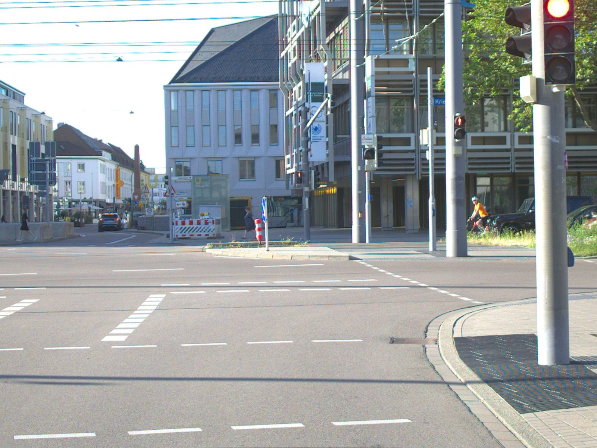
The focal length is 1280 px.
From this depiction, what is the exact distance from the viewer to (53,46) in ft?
110

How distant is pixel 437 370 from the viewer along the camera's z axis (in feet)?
37.8

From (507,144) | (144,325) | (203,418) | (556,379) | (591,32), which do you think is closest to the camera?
(203,418)

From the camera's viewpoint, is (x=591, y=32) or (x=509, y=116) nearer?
(x=591, y=32)

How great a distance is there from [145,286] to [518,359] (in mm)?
11366

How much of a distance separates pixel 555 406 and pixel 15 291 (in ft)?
44.4

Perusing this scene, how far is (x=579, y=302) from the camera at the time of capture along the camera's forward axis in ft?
60.3

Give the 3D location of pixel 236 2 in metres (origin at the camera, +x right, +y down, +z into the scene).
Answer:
(-1.68, -5.90, 34.37)

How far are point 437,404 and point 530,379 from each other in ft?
4.84

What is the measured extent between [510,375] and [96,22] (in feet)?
90.8

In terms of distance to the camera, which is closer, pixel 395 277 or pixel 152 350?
pixel 152 350

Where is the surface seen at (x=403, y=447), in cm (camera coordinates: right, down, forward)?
(64, 136, 787)

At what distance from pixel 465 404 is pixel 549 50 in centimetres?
5207

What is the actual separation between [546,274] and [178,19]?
53.7ft

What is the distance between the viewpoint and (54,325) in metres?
15.5

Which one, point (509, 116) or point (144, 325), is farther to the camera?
point (509, 116)

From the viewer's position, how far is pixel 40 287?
21.9 metres

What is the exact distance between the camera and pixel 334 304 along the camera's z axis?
1839 cm

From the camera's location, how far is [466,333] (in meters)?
14.4

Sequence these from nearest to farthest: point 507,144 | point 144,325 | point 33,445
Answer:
point 33,445 → point 144,325 → point 507,144

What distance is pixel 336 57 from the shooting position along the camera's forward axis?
228ft

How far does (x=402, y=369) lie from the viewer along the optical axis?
11.5 meters

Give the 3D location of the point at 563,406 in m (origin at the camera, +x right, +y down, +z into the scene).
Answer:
(1.93, 1.31, 9.28)
